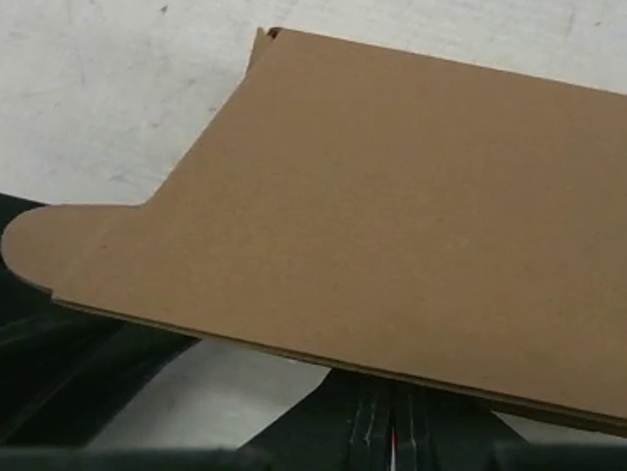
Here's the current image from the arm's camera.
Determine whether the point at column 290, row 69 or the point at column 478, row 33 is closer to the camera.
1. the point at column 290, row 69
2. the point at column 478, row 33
1

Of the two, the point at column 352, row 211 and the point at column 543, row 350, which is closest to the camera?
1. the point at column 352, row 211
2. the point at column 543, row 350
2

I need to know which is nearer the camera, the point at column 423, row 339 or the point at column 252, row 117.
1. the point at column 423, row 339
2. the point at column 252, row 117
1

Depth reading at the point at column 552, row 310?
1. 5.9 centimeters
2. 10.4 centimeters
2

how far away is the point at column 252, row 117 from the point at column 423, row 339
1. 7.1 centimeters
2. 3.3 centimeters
1

